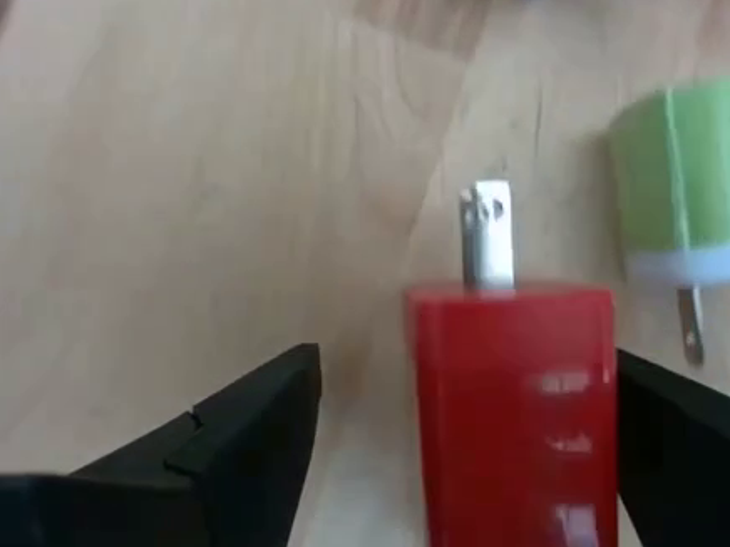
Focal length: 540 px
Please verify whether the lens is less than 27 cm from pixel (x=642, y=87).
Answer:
Yes
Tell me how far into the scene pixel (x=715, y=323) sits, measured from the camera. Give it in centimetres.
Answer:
Roughly 11.4 cm
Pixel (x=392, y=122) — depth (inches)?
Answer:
Roughly 4.5 in
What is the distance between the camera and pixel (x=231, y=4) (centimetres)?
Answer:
Roughly 11.5 cm
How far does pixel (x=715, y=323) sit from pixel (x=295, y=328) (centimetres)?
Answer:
Roughly 9.2 cm
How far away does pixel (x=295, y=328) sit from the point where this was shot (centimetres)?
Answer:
Roughly 11.8 cm
